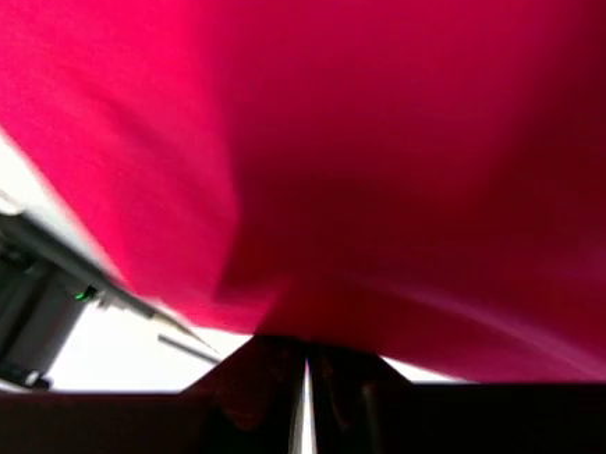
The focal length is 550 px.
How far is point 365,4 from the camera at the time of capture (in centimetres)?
7.3

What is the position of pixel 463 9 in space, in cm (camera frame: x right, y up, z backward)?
(2.0, 2.8, -6.9)

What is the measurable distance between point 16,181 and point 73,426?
17.5 cm

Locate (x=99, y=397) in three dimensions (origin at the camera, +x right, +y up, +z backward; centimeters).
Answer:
(-1.3, -1.1, -3.4)

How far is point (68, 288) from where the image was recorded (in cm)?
31.1

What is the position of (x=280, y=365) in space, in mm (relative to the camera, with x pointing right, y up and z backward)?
(-4, -25, -99)

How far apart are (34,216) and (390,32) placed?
21.1 centimetres

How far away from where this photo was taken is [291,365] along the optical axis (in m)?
0.10

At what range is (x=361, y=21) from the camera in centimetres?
7.5

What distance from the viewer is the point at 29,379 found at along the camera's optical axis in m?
0.30

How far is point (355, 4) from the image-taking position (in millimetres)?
74

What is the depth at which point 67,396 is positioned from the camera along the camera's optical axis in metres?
0.04

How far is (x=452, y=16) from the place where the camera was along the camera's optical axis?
0.230 feet

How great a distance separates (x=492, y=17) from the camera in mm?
69
